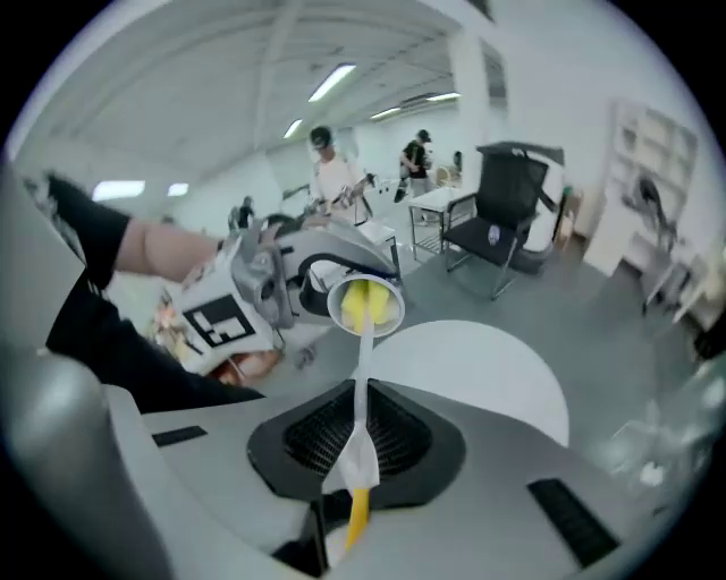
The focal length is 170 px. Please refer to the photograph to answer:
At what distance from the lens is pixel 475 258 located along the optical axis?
1.49 m

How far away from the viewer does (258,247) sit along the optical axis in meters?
0.13

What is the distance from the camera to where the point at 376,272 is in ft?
0.51

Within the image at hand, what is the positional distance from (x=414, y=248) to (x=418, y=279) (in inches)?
27.56

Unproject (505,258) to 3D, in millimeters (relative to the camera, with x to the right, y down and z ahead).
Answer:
(843, -227, 835)

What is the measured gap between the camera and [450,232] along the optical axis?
44.63 inches

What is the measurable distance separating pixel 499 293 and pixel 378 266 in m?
1.47

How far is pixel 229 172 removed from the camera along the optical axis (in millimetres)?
3416

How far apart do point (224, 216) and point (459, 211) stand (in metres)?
5.78

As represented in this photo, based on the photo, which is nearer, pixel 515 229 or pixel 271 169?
pixel 515 229

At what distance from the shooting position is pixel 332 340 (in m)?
1.36

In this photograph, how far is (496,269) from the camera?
1.33 meters

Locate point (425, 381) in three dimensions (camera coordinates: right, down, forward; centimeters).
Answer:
(14.0, 19.0, 35.0)

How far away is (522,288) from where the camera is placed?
43.96 inches

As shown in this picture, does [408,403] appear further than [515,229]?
No

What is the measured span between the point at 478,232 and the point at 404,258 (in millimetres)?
1145

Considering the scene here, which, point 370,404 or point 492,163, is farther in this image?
point 492,163
